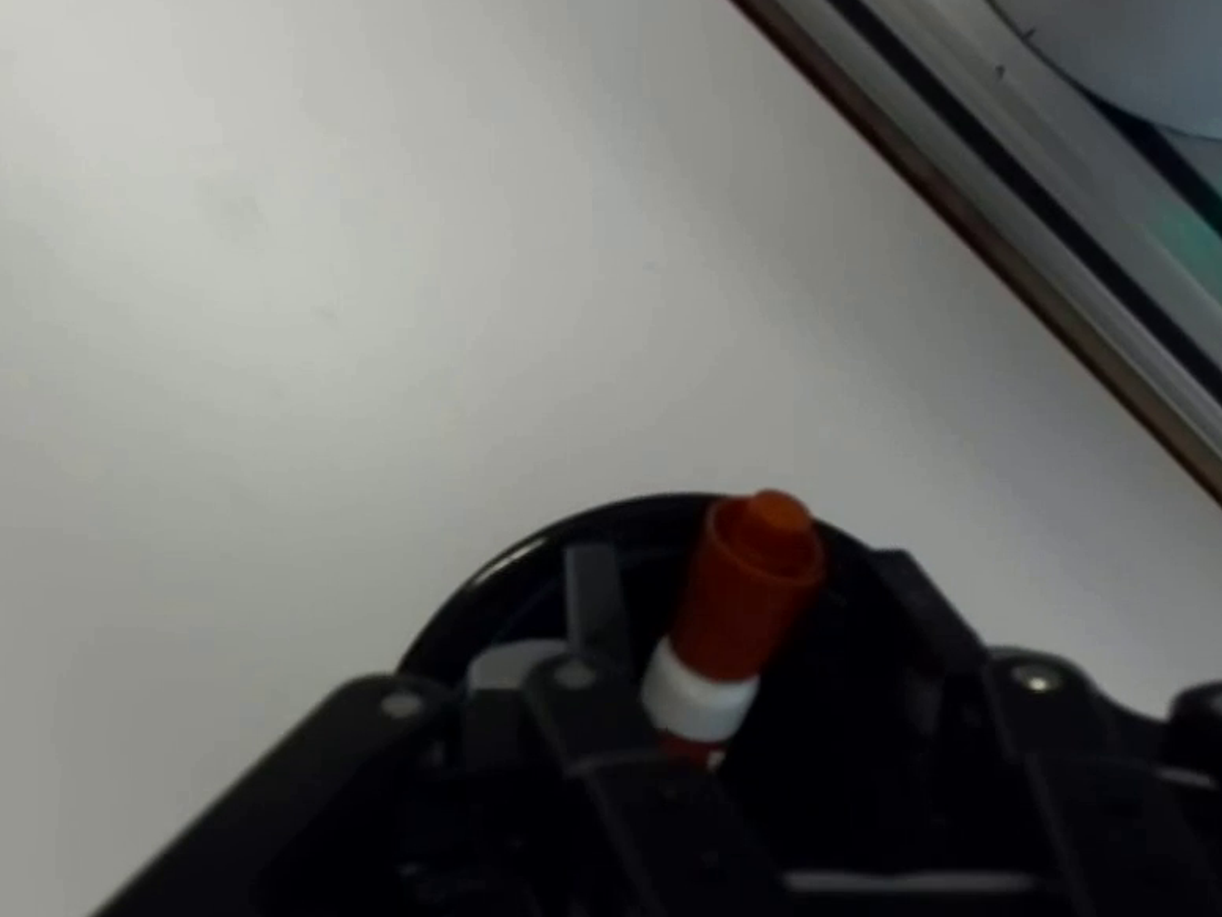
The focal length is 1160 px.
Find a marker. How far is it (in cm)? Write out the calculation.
Pixel: (745, 593)
Edge pixels: (679, 601), (785, 642)
Size in pixels = √((785 - 679)² + (642 - 601)²) = 114 px
Physical size ≈ 1.6 cm
Depth = focal length · physical size / size in pixels = 1160 · 1.6 / 114 = 16.3 cm
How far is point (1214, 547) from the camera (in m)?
0.298
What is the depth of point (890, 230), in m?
0.298
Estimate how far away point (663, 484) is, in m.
0.275
